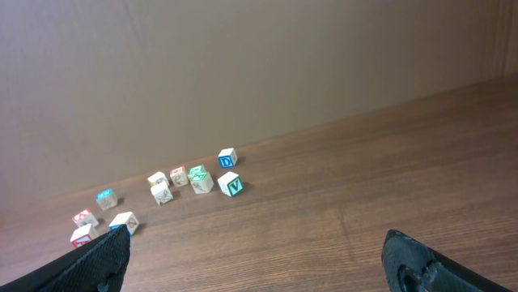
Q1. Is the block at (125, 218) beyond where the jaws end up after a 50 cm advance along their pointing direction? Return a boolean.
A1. false

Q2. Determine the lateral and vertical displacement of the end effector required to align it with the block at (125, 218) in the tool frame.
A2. left: 8.8 in / down: 8.8 in

